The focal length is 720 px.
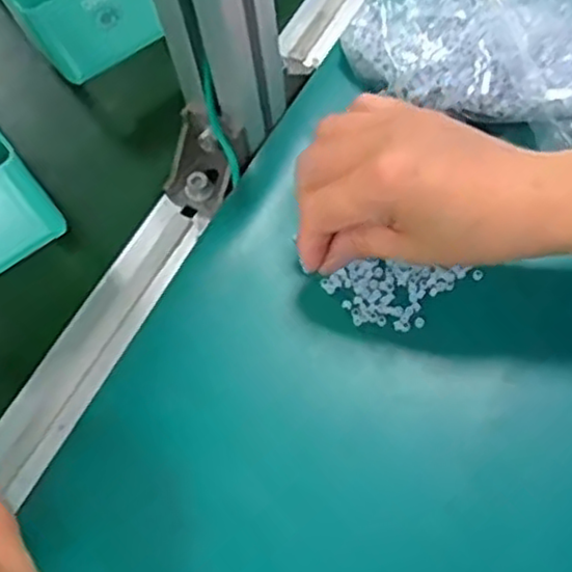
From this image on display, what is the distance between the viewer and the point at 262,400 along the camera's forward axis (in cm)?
37.1

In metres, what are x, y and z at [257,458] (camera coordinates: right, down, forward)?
(-0.013, 0.085, 0.357)

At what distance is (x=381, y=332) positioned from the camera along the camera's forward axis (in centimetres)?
37.4

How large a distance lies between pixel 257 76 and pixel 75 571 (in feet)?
0.830

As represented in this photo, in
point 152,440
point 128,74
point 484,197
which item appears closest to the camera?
point 484,197

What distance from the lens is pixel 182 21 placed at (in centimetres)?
34.6

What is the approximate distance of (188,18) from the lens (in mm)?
340

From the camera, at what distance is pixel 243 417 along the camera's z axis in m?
0.368

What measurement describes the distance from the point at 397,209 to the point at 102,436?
7.23 inches

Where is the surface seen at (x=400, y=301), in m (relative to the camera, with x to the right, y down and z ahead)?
(0.062, 0.008, 0.381)

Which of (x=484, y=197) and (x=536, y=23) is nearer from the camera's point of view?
(x=484, y=197)

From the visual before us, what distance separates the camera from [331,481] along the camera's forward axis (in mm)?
352

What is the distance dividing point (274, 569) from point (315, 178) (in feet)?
0.612

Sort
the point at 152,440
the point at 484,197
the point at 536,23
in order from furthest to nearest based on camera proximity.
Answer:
the point at 536,23 → the point at 152,440 → the point at 484,197

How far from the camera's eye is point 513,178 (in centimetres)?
30.5

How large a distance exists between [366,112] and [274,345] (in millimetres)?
129

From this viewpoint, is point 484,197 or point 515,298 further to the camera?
point 515,298

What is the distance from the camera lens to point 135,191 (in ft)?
1.418

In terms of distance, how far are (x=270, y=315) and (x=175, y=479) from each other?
0.096m

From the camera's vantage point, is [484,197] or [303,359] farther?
[303,359]

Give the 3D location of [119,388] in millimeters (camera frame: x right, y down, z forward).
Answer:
(-84, 53, 379)

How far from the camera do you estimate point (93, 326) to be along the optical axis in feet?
1.307

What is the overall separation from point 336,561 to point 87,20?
331 mm
